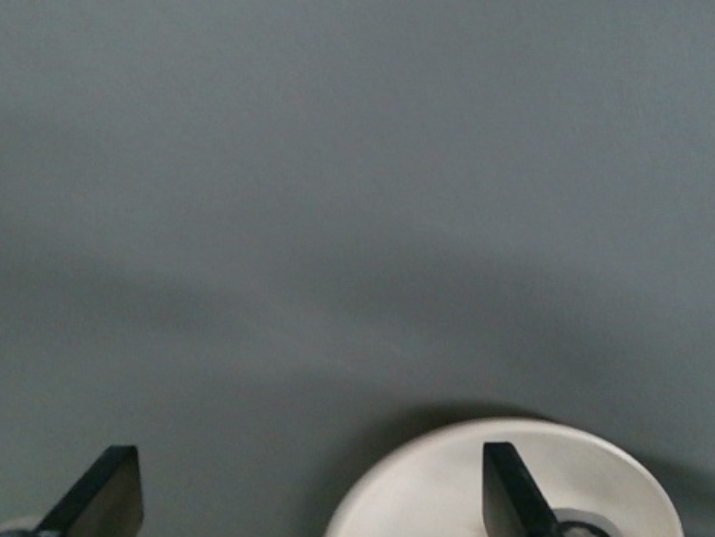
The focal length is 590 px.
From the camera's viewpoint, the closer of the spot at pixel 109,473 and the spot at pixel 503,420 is the spot at pixel 109,473.
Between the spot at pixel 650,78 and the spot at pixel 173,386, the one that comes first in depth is the spot at pixel 650,78.
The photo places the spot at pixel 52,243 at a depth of 29.9 cm.
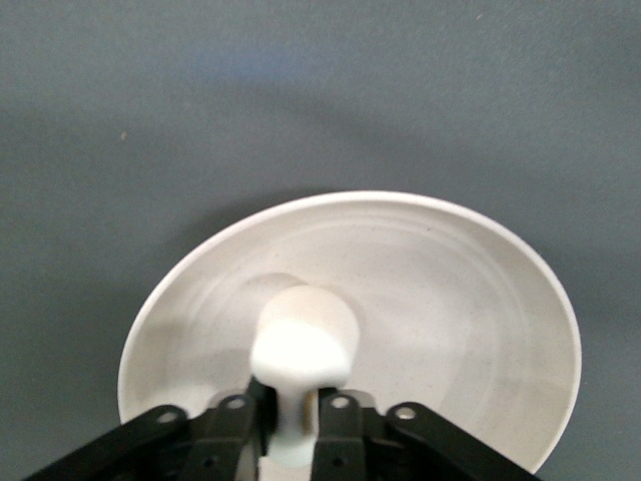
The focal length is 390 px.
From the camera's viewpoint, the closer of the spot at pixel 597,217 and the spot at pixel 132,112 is the spot at pixel 132,112.
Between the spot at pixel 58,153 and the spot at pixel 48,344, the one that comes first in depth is the spot at pixel 58,153.
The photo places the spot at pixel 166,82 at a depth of 14.1 cm.
